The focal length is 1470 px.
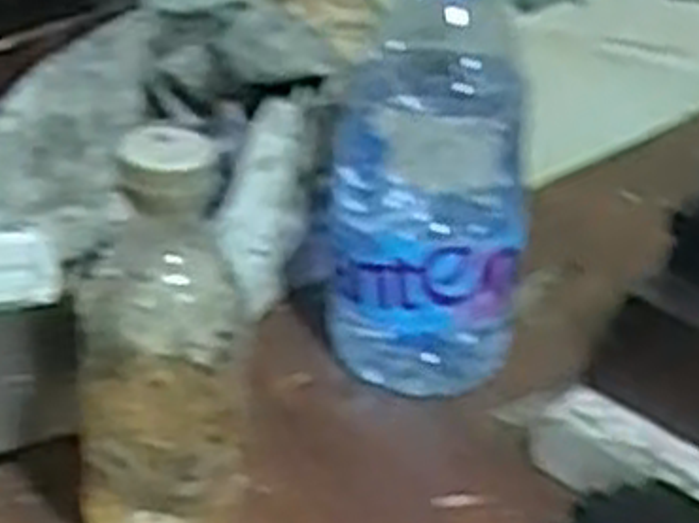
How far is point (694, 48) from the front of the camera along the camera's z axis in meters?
1.234

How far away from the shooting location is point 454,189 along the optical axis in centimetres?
76.6

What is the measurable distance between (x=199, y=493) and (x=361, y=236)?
0.644 ft

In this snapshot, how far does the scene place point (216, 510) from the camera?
2.226 ft

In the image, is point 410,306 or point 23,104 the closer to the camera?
point 410,306

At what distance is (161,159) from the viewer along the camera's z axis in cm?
59.3

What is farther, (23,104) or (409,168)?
(23,104)

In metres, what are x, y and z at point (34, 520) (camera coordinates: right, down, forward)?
(-0.154, 0.127, 0.719)

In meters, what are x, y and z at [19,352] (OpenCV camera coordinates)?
(-0.163, 0.045, 0.734)

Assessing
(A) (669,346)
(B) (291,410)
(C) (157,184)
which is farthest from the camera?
(B) (291,410)

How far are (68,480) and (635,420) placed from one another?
11.36 inches

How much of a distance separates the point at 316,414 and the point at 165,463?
167mm

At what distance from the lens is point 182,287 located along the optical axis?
2.024 ft

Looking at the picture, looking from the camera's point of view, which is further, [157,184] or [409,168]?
[409,168]

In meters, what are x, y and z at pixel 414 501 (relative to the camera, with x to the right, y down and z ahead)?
(0.033, 0.121, 0.733)

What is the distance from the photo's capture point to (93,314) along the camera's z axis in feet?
2.096

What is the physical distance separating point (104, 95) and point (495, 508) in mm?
354

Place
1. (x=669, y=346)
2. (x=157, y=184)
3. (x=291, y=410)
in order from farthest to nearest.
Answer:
1. (x=291, y=410)
2. (x=669, y=346)
3. (x=157, y=184)

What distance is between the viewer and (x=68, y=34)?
2.927 ft

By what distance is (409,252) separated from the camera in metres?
0.756

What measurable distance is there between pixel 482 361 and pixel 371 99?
15.7cm

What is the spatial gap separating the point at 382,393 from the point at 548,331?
108 millimetres

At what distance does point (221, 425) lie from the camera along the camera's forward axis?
2.124 ft
